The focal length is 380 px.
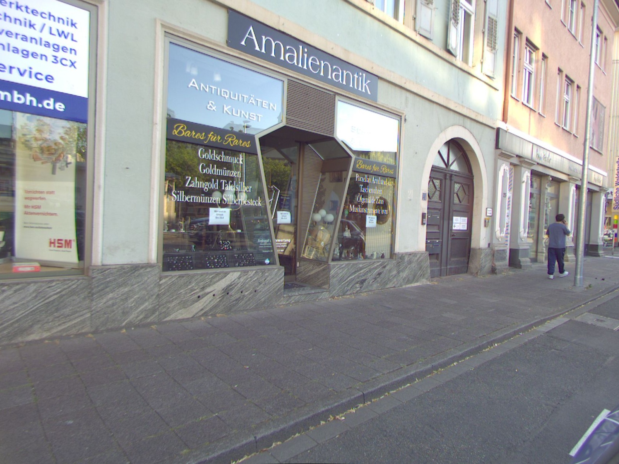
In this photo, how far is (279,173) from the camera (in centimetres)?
1180

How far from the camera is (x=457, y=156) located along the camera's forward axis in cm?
956

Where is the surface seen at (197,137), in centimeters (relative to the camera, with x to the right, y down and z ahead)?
(-139, -113, 477)

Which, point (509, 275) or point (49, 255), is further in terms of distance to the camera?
point (509, 275)

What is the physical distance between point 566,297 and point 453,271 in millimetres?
2629

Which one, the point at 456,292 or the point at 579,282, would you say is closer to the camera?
the point at 456,292

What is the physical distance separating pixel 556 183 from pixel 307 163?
42.1ft

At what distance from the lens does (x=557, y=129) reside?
13328 mm

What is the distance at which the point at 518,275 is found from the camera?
10.0 meters

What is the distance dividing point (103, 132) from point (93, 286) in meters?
1.56

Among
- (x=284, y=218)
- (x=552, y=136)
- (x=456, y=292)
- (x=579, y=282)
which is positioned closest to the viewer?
(x=284, y=218)

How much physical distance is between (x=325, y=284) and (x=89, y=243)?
3.59 m

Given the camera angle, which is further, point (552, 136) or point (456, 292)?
point (552, 136)

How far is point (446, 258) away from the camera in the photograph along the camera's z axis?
30.7 ft

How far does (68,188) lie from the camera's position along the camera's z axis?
161 inches

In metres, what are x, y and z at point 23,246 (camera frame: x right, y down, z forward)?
(-3.17, 0.16, 4.26)

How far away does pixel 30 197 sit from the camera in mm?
4178

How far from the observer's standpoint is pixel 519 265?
11523mm

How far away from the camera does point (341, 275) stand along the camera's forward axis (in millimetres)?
6459

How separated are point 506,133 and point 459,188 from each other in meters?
2.29

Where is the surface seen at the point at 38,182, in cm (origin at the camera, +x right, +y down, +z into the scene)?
(-295, -52, 417)

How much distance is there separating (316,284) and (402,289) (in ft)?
6.12

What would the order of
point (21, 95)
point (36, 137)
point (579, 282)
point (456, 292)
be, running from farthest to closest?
1. point (579, 282)
2. point (456, 292)
3. point (36, 137)
4. point (21, 95)
